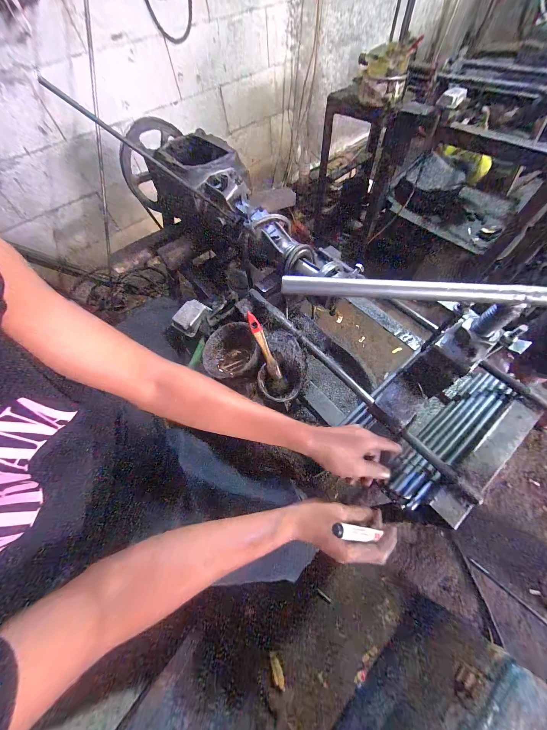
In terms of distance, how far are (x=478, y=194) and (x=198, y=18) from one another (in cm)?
154.4

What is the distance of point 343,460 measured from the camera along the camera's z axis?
1.046ft

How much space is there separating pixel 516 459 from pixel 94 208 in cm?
231.5

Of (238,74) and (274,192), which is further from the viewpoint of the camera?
(274,192)

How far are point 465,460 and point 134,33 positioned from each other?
192.2 centimetres

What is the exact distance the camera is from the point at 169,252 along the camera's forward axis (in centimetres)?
69.8

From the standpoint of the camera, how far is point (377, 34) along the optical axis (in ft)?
4.687

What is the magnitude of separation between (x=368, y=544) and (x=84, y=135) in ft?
5.771

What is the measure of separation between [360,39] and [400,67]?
105.7 cm

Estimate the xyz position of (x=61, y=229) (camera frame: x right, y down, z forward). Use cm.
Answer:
(-114.0, -72.7, 129.0)

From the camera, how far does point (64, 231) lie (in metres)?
1.299

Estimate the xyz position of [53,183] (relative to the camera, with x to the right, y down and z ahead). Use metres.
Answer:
(-1.074, -0.885, 1.170)

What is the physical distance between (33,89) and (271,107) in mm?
1227

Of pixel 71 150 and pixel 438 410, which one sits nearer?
pixel 438 410

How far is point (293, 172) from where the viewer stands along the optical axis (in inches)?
71.66

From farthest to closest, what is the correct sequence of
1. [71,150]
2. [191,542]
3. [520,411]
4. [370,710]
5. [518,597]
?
[71,150] → [518,597] → [370,710] → [520,411] → [191,542]

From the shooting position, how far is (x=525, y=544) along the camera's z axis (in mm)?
817

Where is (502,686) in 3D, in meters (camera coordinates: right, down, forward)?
(0.449, 0.629, 0.469)

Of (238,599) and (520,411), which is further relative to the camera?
(238,599)

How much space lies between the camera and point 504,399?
1.337 ft

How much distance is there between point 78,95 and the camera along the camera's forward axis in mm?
894

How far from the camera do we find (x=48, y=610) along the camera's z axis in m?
0.226

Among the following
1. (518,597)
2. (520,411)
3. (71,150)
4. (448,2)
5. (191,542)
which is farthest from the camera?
(448,2)
